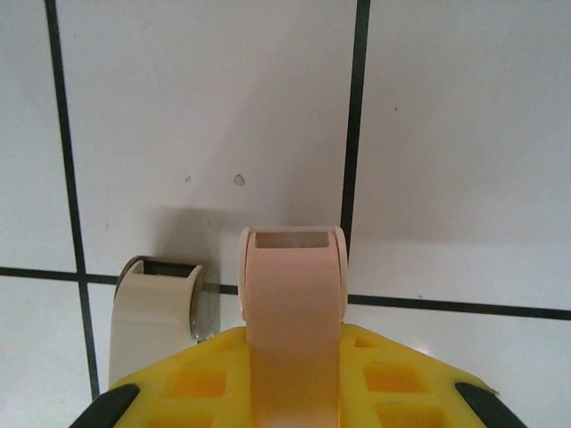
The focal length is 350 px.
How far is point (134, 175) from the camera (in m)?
0.124
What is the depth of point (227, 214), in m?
0.125
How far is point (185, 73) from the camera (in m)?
0.114
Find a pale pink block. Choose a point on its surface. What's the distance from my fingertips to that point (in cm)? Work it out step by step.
Where the fingertips would meet: pixel (293, 347), depth ≈ 9.3 cm
Pale pink block: pixel (291, 294), depth ≈ 8.0 cm
Forward = object depth - fingertip depth = 8.0 - 9.3 = -1.3 cm
Right of the fingertips ≈ -0.1 cm
Down from the fingertips ≈ -1.7 cm
Total distance = √(forward² + right² + down²) = √((-1.3)² + (-0.1)² + (-1.7)²) = 2.1 cm
